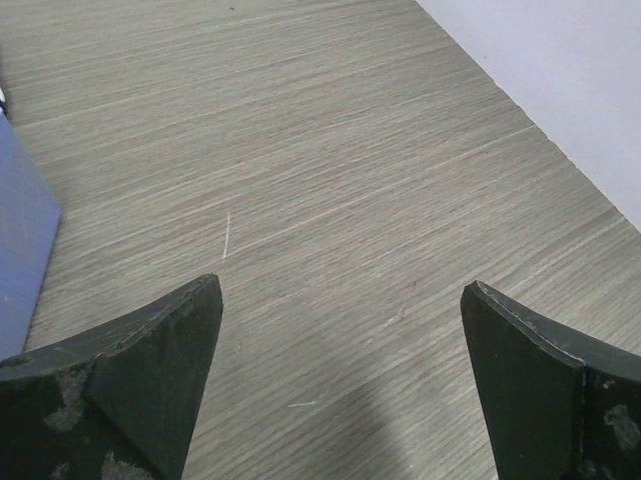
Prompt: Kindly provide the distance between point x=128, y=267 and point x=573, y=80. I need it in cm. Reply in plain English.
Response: Point x=128, y=267 and point x=573, y=80 sit about 30.7 centimeters from each other.

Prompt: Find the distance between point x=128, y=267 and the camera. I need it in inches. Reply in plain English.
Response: Looking through the camera, point x=128, y=267 is about 8.6 inches away.

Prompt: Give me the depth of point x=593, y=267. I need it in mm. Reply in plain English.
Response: From the viewpoint of this photo, point x=593, y=267 is 252 millimeters away.

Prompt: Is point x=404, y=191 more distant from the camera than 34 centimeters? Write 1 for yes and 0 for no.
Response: 0

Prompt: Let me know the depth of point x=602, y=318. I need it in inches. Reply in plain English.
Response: The depth of point x=602, y=318 is 9.2 inches.

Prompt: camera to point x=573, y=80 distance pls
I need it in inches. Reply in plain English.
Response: Measured from the camera, point x=573, y=80 is 11.4 inches away.

